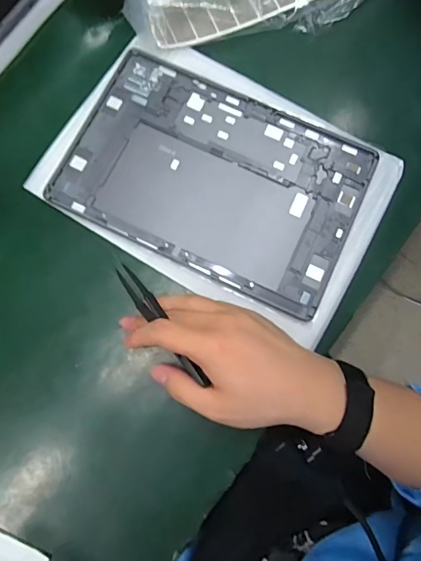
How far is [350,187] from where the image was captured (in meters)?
0.38

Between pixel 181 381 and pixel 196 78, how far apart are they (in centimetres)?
27.4

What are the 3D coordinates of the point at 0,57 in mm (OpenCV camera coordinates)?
(-205, -220, 421)

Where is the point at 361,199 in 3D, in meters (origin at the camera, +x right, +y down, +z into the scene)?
(0.135, -0.073, 0.380)

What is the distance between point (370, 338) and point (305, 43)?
799mm

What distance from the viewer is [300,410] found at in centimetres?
31.4

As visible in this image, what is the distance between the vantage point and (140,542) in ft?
1.18

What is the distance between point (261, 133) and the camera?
39.4cm

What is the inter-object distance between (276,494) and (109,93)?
1.563 feet

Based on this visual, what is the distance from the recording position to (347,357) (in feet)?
3.47

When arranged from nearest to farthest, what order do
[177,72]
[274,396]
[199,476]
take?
[274,396]
[199,476]
[177,72]

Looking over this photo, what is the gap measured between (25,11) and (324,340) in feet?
1.42

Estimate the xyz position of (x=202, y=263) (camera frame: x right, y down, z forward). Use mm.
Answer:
(-6, -16, 376)

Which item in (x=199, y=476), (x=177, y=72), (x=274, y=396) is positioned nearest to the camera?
(x=274, y=396)

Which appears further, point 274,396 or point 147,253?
point 147,253

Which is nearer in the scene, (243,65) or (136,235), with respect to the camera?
(136,235)

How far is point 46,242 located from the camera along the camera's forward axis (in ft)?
1.30

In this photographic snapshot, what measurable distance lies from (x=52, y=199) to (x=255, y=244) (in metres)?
0.18

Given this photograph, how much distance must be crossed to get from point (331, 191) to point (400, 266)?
81.4cm

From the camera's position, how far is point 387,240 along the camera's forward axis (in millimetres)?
379

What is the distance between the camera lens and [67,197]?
0.39 metres

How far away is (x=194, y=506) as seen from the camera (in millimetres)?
360

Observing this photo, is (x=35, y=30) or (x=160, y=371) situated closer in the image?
(x=160, y=371)
